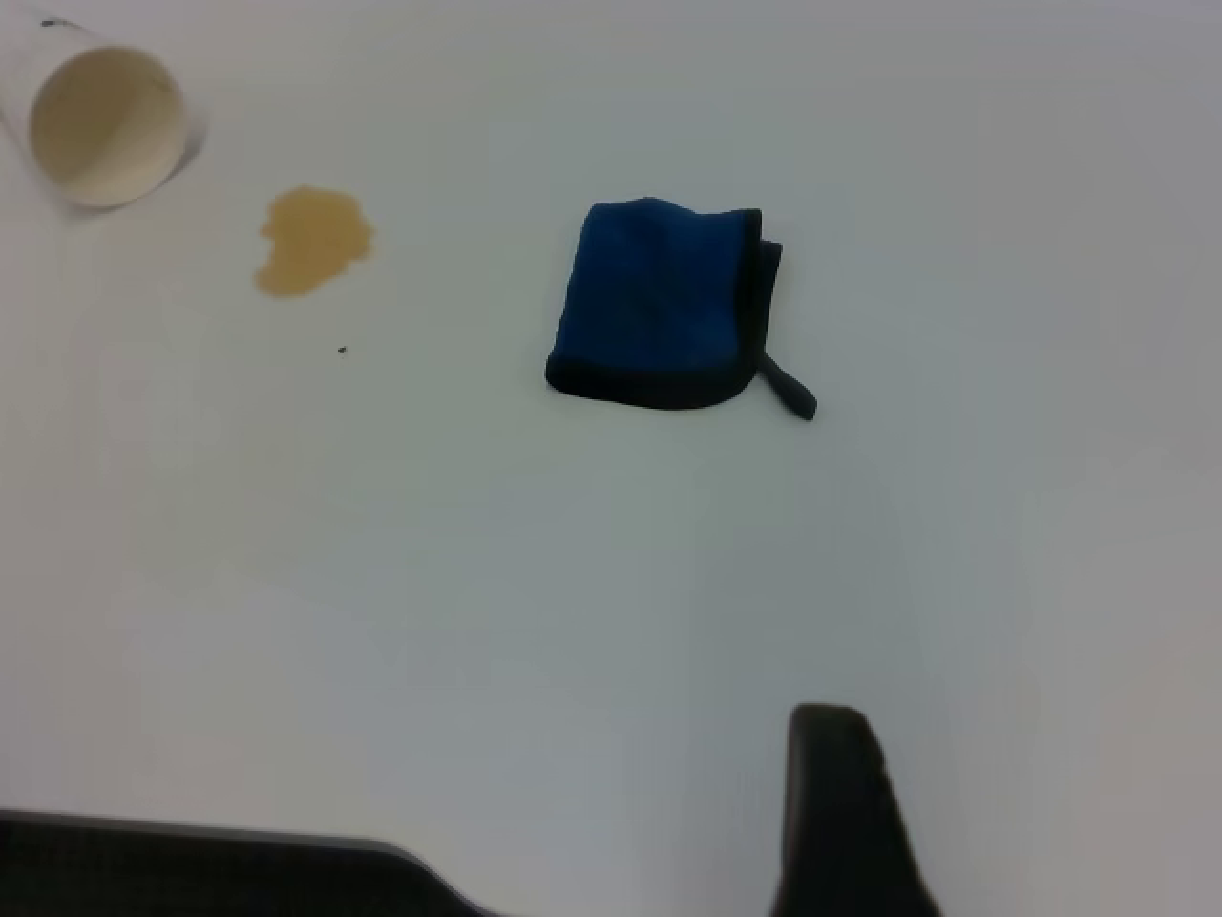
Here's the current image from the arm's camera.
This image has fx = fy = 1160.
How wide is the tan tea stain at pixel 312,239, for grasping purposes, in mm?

61 millimeters

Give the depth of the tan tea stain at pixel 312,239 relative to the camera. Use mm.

638 millimeters

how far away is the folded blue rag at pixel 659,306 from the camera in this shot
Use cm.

58.5 centimeters

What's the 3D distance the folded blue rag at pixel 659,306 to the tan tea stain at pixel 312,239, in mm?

200 millimeters

